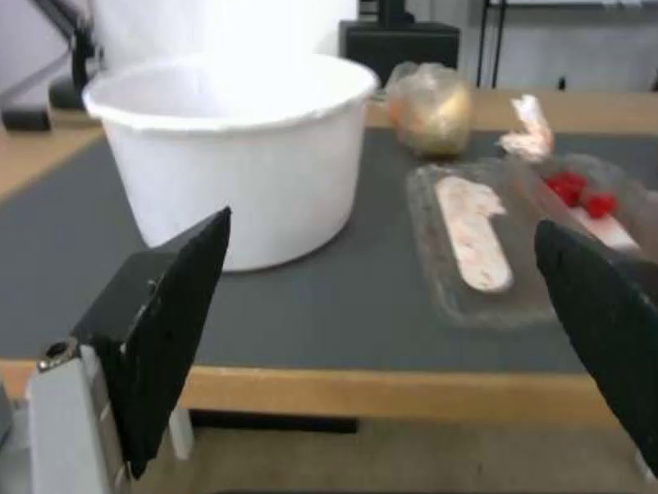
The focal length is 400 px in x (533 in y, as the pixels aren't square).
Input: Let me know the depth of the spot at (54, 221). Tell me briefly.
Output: Approximately 354 millimeters.
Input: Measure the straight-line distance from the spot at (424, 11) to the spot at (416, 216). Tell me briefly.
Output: Looks like 2743 millimeters.
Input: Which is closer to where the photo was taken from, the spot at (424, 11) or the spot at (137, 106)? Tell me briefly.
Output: The spot at (137, 106), by the look of it.
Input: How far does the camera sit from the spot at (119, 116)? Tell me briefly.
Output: I'd say 241 millimeters.
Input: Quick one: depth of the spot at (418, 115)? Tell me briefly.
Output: I'd estimate 437 millimeters.
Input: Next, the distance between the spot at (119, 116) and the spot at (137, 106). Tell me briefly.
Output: 122 millimeters or so.
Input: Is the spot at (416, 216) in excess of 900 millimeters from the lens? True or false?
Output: false
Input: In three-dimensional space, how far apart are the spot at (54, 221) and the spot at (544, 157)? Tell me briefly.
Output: Roughly 474 millimeters in a straight line.
